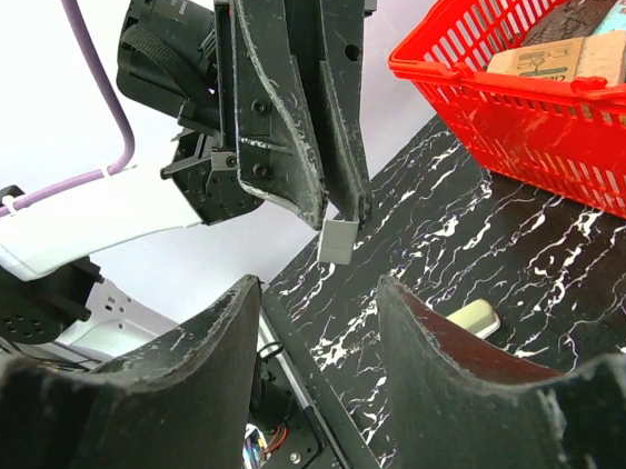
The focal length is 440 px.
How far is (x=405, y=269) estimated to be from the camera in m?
0.67

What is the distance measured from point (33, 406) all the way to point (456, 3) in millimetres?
660

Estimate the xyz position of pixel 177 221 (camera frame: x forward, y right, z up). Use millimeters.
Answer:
(350, -108, 10)

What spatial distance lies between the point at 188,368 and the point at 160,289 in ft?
2.69

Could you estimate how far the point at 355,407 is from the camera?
1.910 feet

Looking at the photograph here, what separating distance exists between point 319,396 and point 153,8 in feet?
1.75

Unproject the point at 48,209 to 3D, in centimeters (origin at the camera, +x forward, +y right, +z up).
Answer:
(35.6, -21.4, 2.0)

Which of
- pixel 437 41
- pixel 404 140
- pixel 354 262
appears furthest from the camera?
pixel 404 140

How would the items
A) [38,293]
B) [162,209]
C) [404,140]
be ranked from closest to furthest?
[162,209] → [38,293] → [404,140]

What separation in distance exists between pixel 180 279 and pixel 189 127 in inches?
23.52

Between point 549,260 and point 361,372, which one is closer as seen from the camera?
point 549,260

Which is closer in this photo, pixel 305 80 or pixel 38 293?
pixel 305 80

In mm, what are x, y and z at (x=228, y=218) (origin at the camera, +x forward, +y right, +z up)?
(342, -66, 13)

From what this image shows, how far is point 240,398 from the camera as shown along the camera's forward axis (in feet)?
0.37

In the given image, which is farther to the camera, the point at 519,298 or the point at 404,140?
the point at 404,140

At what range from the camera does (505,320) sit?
0.52 meters

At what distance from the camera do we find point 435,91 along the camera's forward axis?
54.9 cm

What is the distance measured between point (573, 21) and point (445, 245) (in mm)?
343

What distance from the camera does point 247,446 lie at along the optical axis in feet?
2.16

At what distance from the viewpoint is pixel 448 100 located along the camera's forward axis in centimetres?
54.5

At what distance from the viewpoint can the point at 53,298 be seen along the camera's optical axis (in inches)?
15.90

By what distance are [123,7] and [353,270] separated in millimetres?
527

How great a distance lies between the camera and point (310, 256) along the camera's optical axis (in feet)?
2.74
